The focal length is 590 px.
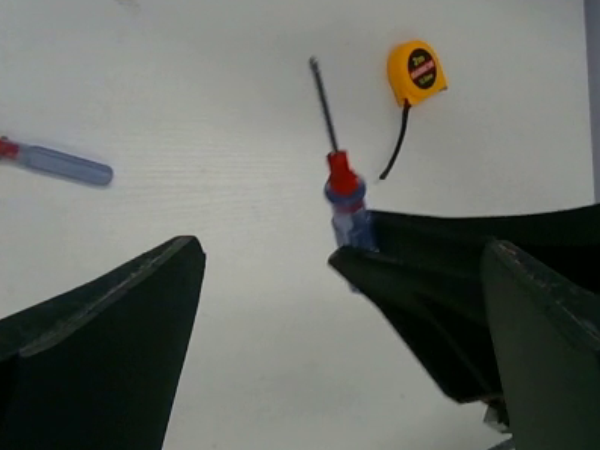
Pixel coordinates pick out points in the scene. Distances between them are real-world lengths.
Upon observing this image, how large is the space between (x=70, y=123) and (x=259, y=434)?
10.76 inches

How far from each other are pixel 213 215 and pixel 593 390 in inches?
15.51

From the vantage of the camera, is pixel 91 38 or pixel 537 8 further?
pixel 537 8

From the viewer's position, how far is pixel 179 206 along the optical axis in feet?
1.448

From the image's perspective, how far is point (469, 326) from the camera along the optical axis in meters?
0.214

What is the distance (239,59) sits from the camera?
46.4cm

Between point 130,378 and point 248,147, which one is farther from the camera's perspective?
point 248,147

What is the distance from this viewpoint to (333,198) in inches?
8.22

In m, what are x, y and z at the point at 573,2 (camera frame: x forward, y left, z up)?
(0.727, -0.361, 0.294)

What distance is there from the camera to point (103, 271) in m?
0.414

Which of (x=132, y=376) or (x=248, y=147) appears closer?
(x=132, y=376)

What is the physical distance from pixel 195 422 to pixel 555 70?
22.84 inches

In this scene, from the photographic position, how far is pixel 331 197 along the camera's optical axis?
20.9 centimetres

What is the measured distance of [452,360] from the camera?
232 millimetres

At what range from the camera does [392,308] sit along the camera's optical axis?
235 millimetres

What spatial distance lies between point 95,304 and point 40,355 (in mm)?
21

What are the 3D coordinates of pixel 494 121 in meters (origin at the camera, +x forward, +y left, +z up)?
(0.638, -0.219, 0.116)

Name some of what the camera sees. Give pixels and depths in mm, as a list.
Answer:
- small yellow tape measure (414, 71): 541 mm
